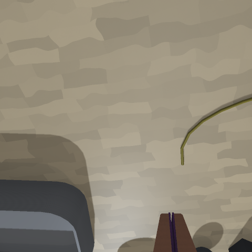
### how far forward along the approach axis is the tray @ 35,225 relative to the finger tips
Approximately 124 mm

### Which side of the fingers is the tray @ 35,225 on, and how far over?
Left by 173 mm

